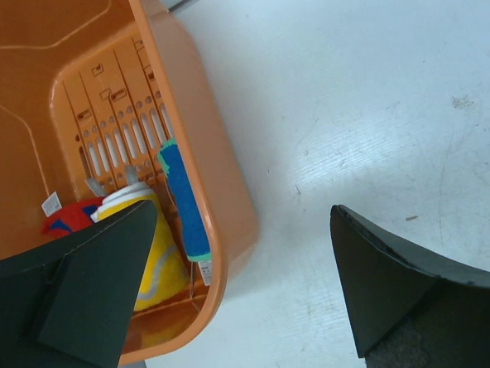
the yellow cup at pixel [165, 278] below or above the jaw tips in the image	Below.
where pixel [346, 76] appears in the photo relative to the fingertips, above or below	Above.
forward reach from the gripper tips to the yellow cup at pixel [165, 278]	0.050 metres.
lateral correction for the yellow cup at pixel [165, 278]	Left.
